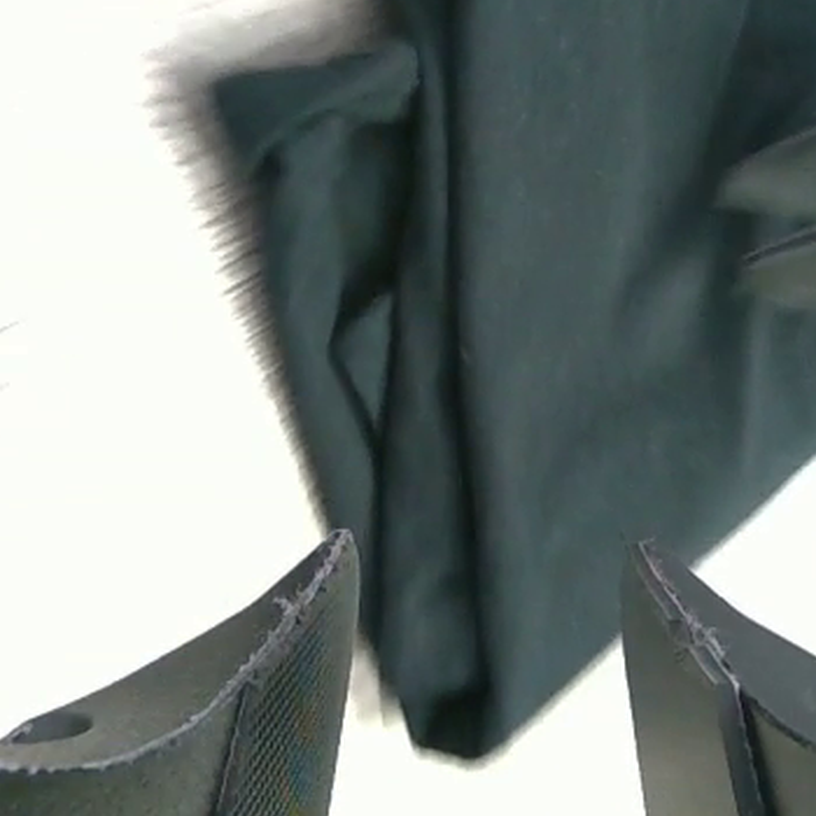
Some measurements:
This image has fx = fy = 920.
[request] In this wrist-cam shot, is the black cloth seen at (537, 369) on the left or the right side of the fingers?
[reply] right
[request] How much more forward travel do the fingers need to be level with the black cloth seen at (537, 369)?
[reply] 9.0 cm
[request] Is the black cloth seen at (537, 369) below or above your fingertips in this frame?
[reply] above
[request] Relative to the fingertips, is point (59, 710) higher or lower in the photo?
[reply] lower
